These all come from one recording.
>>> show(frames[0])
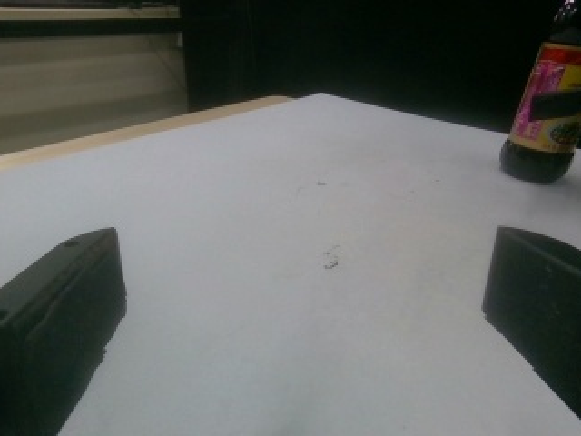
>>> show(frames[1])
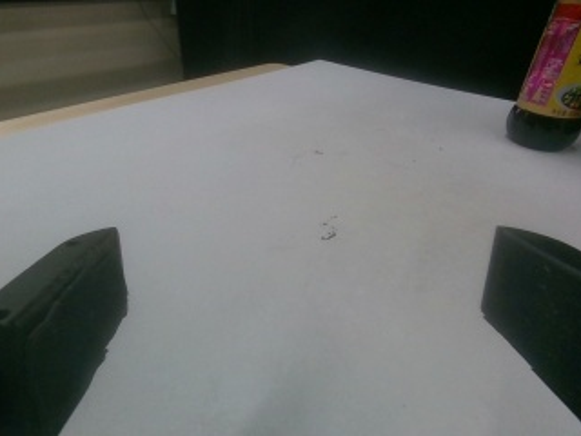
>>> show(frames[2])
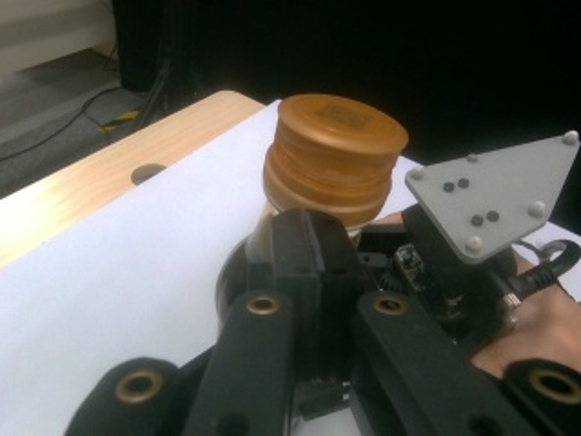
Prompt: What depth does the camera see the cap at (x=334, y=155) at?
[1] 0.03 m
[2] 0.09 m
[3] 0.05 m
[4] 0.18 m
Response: [2]

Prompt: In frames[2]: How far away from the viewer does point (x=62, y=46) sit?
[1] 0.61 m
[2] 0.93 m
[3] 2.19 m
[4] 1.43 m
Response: [4]

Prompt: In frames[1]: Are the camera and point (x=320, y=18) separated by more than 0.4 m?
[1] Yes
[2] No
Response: [1]

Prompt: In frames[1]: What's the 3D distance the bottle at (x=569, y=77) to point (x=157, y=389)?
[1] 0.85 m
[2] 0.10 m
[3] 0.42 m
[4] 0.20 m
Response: [3]

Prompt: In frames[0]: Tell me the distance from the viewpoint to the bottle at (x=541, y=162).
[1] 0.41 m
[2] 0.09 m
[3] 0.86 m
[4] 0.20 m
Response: [1]

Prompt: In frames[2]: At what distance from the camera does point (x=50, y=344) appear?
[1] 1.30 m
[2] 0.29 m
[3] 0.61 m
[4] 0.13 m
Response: [2]

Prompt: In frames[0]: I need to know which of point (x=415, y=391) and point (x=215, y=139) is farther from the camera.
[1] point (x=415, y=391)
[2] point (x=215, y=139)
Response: [2]

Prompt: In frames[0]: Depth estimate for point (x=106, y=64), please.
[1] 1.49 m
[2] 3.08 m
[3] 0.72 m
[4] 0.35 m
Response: [1]

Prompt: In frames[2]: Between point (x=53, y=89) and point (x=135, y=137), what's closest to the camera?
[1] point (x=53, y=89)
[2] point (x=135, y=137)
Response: [2]

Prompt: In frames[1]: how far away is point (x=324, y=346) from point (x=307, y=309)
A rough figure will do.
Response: 0.02 m

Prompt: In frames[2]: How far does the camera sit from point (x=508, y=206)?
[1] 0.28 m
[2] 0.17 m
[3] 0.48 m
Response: [2]

